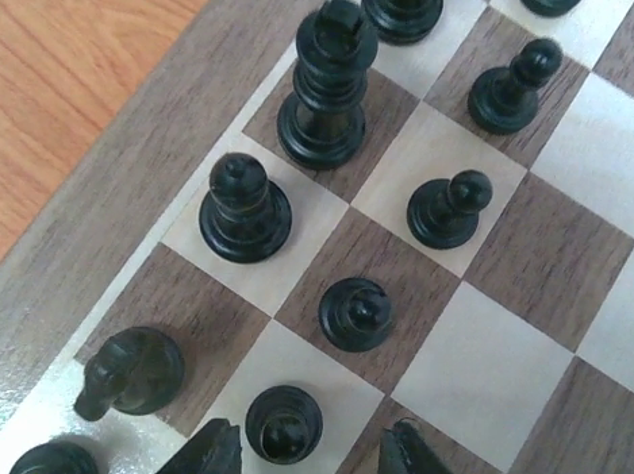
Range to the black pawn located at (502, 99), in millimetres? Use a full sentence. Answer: Along the camera's viewing axis, the black pawn located at (502, 99) is 114 mm out.
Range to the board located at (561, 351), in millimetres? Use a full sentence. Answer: Along the camera's viewing axis, the board located at (561, 351) is 117 mm out.
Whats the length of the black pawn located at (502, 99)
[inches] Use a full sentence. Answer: Measured along its longest side, the black pawn located at (502, 99) is about 0.9 in.
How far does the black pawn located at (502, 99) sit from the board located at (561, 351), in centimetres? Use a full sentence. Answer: A straight line from the board located at (561, 351) to the black pawn located at (502, 99) would be 5.7 cm long.
